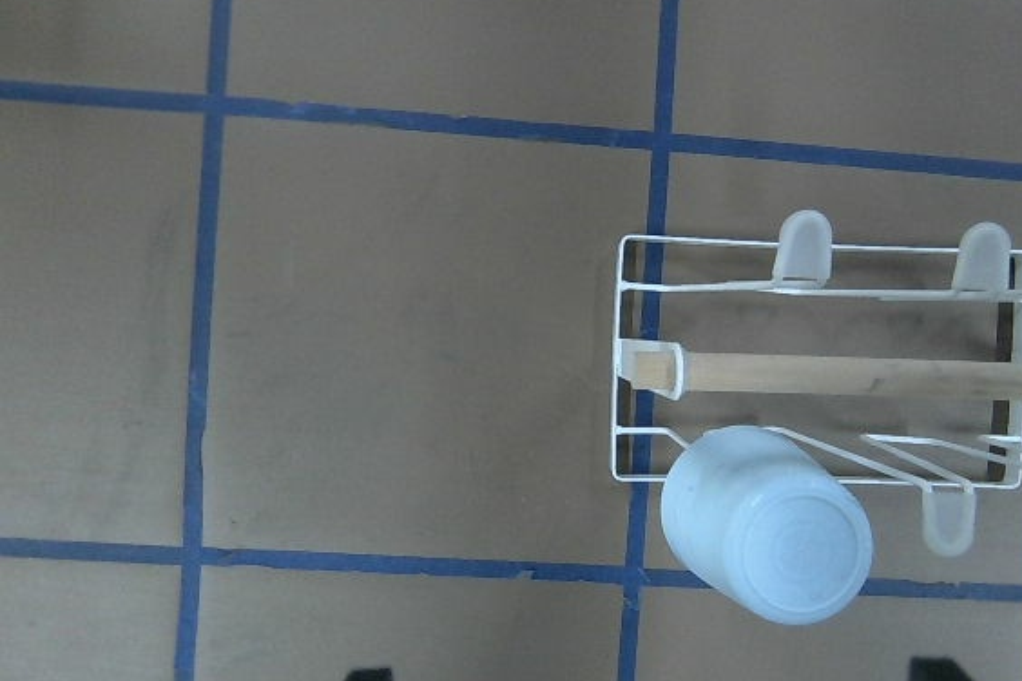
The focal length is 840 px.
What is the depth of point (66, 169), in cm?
43.7
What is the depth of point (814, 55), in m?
0.459
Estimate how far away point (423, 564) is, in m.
0.458
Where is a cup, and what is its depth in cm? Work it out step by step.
Position in the image: (758, 522)
Endpoints: (716, 588), (818, 463)
Size in pixels = √((818 − 716)² + (588 − 463)²) = 161 px
Physical size ≈ 6.2 cm
Depth = focal length × physical size ÷ size in pixels = 840 × 6.2 ÷ 161 = 32.3 cm
